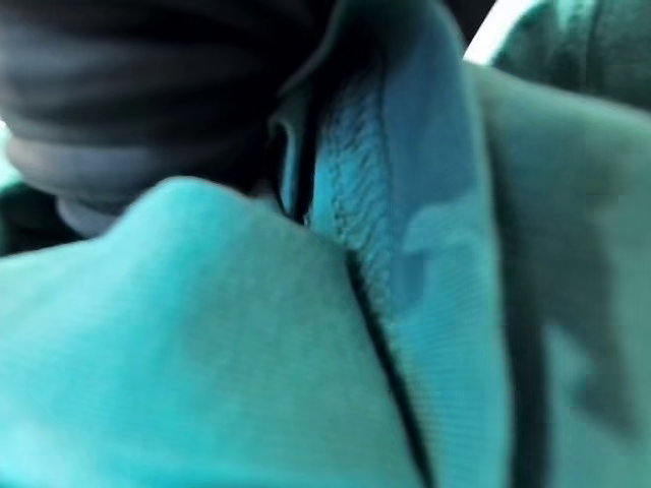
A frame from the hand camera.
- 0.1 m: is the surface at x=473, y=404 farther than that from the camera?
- no
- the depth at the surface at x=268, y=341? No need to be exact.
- Close to 0.05 m.
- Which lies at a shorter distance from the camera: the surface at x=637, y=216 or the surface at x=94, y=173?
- The surface at x=637, y=216 sits closer.
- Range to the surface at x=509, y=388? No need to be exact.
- 0.05 m, roughly.
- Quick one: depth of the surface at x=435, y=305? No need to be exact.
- Close to 0.05 m.
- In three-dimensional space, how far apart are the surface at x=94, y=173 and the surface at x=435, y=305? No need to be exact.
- approx 0.08 m
